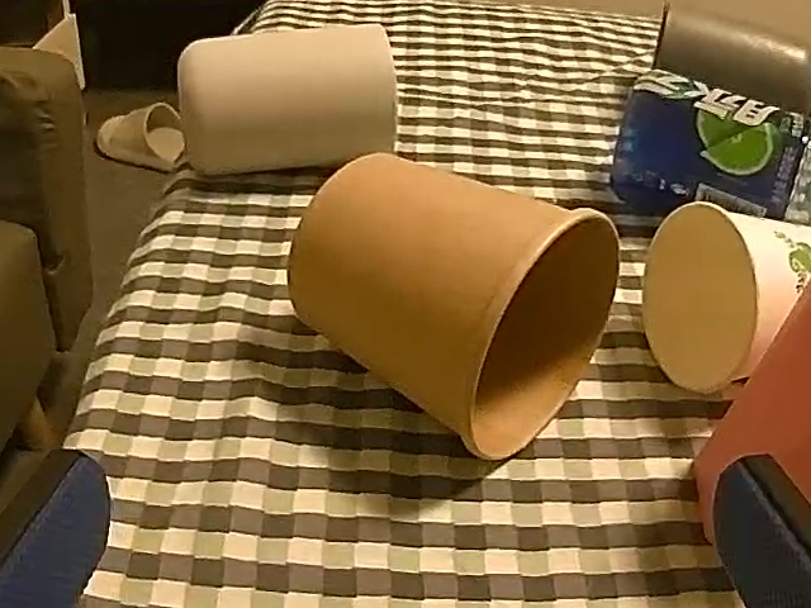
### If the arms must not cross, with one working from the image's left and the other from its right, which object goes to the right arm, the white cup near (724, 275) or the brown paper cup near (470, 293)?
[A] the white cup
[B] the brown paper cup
[A]

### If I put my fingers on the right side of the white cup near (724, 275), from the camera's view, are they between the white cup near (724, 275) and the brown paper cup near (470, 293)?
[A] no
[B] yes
[A]

